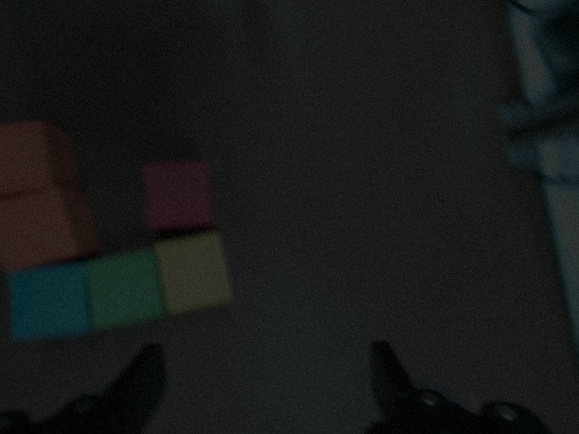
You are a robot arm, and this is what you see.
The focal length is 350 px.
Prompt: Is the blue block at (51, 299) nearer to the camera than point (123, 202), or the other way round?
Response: The blue block at (51, 299)

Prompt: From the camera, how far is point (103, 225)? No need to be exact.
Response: Roughly 364 mm

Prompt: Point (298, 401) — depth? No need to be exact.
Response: Roughly 396 mm

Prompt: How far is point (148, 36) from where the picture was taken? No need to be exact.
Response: Roughly 377 mm

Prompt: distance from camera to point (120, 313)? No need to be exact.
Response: Roughly 309 mm

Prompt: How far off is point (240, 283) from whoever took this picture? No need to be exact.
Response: Roughly 388 mm

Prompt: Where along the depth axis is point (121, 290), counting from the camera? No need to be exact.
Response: Roughly 309 mm

